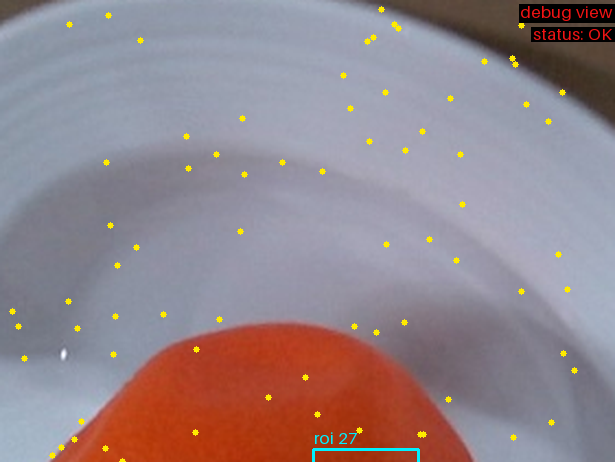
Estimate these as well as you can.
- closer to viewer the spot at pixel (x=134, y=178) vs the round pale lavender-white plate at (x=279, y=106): the round pale lavender-white plate at (x=279, y=106)
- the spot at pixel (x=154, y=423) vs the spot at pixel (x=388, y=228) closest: the spot at pixel (x=154, y=423)
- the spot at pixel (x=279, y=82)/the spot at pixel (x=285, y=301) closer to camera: the spot at pixel (x=279, y=82)
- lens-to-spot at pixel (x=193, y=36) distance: 148 mm
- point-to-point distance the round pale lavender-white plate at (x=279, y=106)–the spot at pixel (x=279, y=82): 5 mm
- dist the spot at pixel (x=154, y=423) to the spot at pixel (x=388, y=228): 63 mm
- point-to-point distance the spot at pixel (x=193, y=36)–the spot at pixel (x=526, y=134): 59 mm
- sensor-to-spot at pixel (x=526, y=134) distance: 135 mm
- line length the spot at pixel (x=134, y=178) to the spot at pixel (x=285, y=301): 41 mm
